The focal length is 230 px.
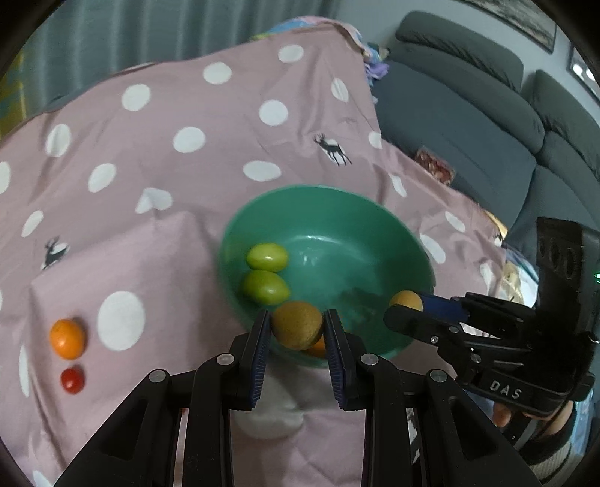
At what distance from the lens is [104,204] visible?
0.285 m

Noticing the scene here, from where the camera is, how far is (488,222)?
18.29 inches

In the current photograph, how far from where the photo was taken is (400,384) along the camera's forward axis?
63 mm

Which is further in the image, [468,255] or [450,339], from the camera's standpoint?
[468,255]

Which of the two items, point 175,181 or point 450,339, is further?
point 175,181

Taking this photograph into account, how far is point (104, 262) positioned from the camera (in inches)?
8.36

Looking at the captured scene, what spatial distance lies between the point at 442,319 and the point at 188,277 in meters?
0.235

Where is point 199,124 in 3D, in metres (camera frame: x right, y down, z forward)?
(-0.214, -0.286, 0.411)

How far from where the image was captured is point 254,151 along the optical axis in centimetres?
43.2

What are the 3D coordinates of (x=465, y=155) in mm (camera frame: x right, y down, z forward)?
(488, -293, 495)

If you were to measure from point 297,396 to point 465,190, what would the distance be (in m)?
0.649

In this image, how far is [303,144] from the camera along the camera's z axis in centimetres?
47.5

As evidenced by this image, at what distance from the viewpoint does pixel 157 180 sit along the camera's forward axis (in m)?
0.338

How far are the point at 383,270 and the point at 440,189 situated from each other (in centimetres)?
41.1

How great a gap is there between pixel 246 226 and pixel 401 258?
18.0cm

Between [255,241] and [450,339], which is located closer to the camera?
[450,339]

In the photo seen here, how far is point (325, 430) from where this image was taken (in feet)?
0.519

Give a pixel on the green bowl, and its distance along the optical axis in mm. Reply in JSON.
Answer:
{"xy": [375, 224], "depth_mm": 276}
